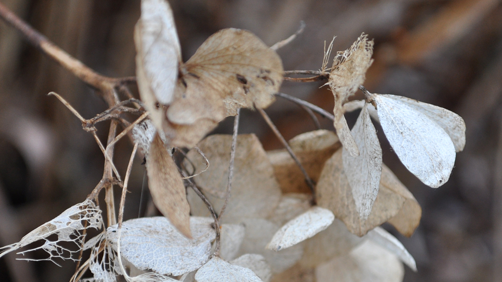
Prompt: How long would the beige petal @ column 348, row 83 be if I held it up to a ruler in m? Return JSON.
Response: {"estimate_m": 0.020}

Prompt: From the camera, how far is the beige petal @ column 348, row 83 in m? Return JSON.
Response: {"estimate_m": 0.104}

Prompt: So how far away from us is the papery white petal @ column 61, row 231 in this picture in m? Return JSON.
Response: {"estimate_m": 0.108}

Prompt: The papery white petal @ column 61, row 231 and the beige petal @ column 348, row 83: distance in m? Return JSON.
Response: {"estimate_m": 0.060}

